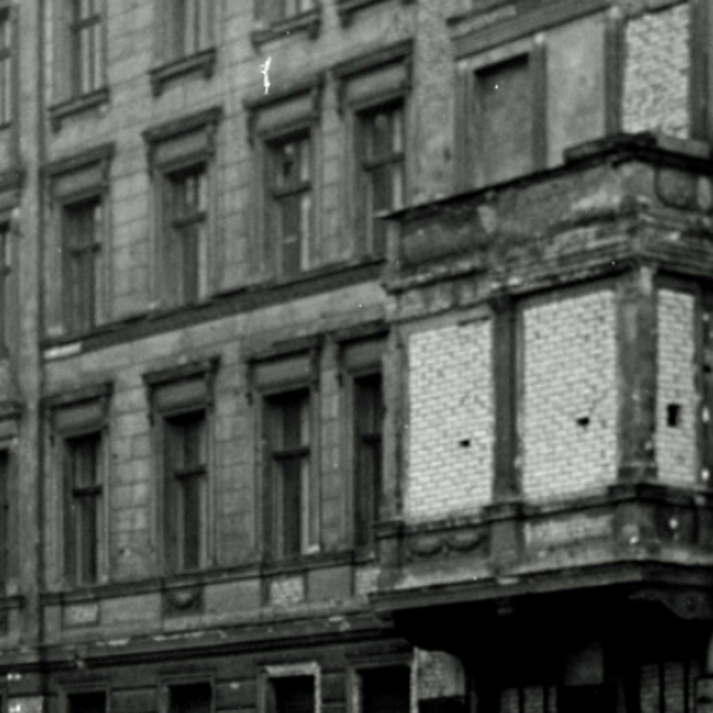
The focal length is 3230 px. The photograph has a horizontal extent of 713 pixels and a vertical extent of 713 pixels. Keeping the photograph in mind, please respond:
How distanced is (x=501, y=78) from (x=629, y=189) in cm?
407

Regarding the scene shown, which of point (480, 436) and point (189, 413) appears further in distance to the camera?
point (189, 413)

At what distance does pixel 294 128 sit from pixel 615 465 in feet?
28.4

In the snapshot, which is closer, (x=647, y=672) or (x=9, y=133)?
(x=647, y=672)

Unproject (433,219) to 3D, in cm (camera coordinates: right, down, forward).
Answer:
(86, -152, 3620)

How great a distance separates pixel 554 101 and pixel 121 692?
34.4ft

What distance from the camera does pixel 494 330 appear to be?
116 feet

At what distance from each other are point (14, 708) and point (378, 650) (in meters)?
7.84

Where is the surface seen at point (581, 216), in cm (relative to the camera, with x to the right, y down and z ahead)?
(237, -148, 3443)

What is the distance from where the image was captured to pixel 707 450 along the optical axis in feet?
113

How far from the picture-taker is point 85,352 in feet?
143

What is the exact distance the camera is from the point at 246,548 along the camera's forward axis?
40291mm

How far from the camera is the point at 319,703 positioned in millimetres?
38847

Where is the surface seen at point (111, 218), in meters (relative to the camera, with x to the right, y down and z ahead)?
(-3.29, -1.87, 43.49)

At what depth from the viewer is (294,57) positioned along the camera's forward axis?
4063cm

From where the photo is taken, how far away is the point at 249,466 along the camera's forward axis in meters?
40.4

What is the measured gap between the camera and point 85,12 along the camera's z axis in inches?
1759

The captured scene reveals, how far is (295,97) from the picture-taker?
40.5 meters

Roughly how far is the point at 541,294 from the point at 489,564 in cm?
297

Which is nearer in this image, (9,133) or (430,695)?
(430,695)

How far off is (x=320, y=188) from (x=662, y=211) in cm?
684
